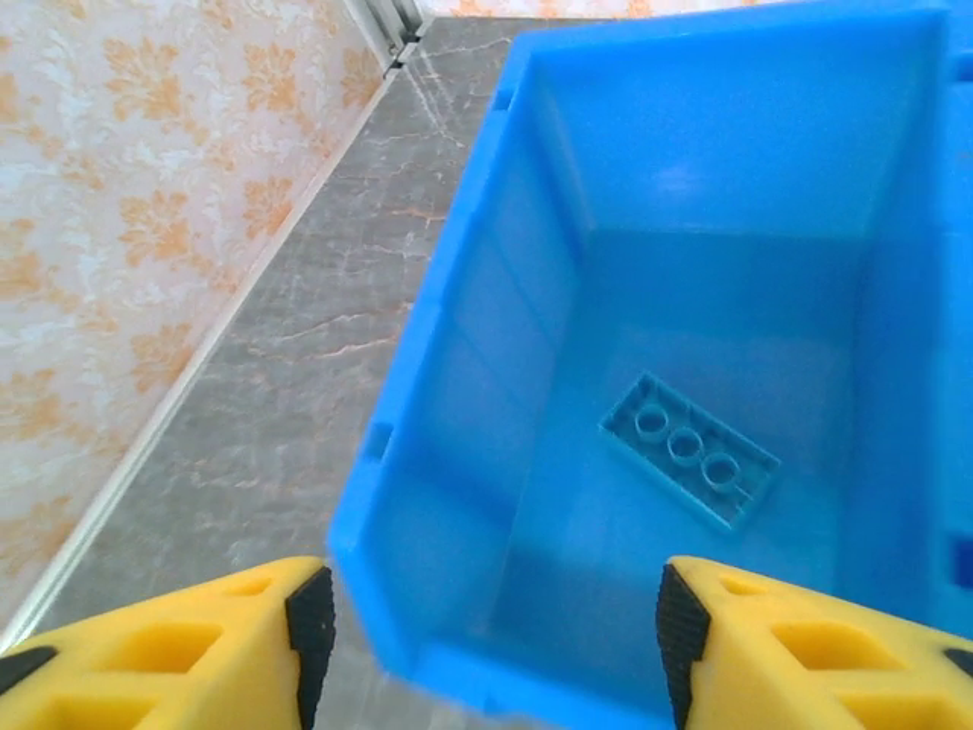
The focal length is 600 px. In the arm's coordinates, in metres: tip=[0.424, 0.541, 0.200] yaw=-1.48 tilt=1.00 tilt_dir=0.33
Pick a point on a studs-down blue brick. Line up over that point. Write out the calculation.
Studs-down blue brick: at (687, 452)
Spot straight below the gripper: (641, 643)
Error right in the picture ≈ 0.029 m
Error up in the picture ≈ 0.067 m
Picture right, in the arm's axes = (cos(yaw), sin(yaw)) = (cos(-1.48), sin(-1.48)) = (0.091, -0.996)
Picture up, in the arm's axes = (-sin(yaw), cos(yaw)) = (0.996, 0.091)
Move = error right · picture right + error up · picture up = 0.029 · (0.091, -0.996) + 0.067 · (0.996, 0.091) = (0.069, -0.023) m
New position = tip + move = (0.424, 0.541) + (0.069, -0.023) = (0.493, 0.518) m
Distance to move = √(0.069² + (-0.023)²) = 0.073 m
Lined up before the move (within 0.02 m)? 0.073 ≥ 0.02, so no
